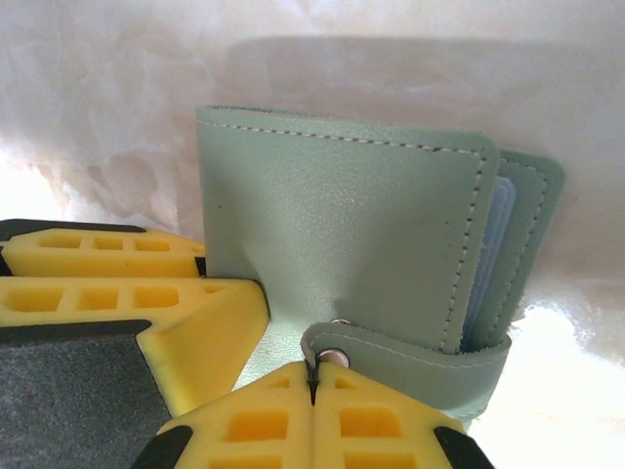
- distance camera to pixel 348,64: 9.1 centimetres.
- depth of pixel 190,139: 12.4 centimetres.
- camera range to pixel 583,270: 8.4 centimetres.
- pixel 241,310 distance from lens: 10.0 centimetres.
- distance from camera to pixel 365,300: 8.8 centimetres.
